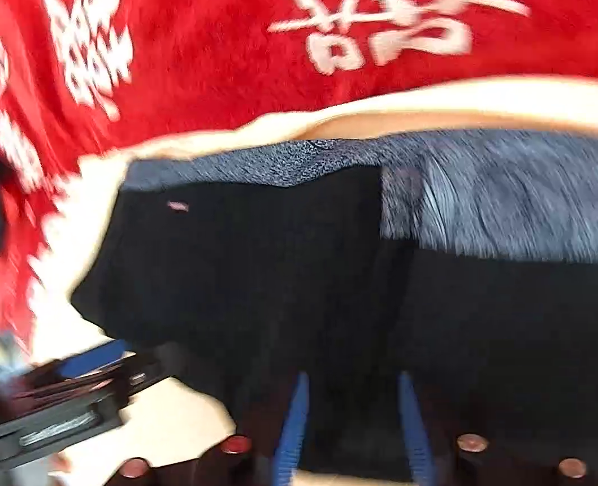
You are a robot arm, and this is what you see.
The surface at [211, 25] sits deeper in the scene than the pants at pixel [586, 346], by fourteen centimetres.
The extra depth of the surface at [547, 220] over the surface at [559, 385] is three centimetres.
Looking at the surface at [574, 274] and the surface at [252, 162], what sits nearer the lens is the surface at [574, 274].
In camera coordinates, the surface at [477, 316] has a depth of sixteen centimetres.
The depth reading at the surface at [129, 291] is thirty-two centimetres.
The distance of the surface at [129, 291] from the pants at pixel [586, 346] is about thirty-seven centimetres.
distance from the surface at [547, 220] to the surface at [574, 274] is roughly three centimetres
